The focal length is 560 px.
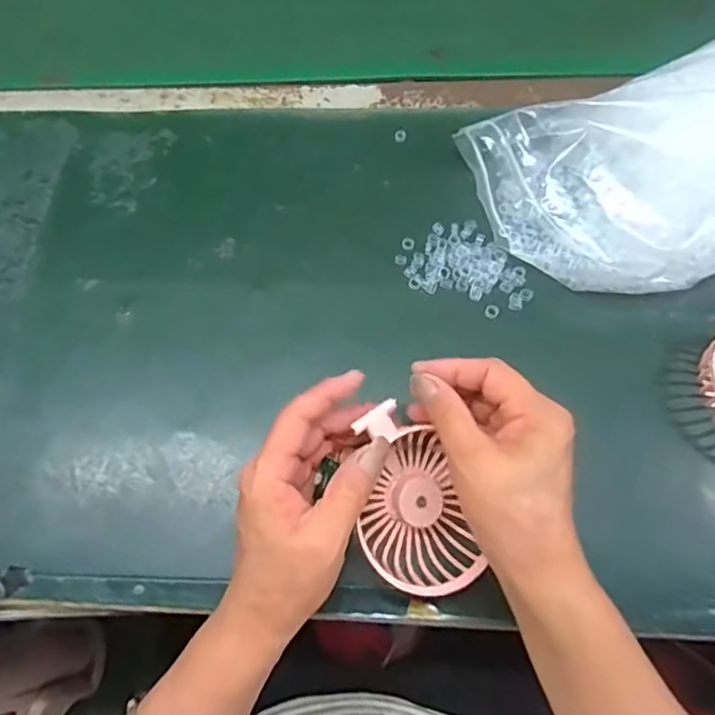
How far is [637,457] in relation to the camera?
40.5cm

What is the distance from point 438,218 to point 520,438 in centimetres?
22.0

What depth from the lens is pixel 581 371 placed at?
42.0 cm

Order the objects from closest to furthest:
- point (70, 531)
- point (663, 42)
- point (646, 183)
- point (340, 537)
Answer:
point (340, 537) < point (70, 531) < point (646, 183) < point (663, 42)

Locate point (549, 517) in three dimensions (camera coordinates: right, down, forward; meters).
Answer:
(0.086, 0.069, 0.280)

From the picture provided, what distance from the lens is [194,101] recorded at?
1.629 feet

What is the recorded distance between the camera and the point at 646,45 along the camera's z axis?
1.716ft

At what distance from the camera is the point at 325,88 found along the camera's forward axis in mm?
499

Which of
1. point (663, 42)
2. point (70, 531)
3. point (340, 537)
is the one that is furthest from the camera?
point (663, 42)

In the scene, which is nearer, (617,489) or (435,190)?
(617,489)

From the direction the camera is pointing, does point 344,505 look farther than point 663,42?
No

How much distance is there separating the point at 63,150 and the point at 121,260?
0.467 ft

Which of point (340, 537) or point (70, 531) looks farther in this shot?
point (70, 531)

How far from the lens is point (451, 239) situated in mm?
439

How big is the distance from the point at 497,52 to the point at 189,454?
18.59 inches

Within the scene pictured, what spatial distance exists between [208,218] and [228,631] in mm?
291

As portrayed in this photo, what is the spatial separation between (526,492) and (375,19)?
20.46 inches

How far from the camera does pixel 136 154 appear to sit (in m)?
0.47

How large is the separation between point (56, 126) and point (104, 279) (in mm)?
180

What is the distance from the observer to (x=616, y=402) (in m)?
0.41

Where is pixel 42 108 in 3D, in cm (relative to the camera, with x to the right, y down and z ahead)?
(-31.7, -25.0, 50.6)

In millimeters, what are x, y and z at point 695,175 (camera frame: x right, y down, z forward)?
(249, -139, 418)

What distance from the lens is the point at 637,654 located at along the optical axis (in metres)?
0.29
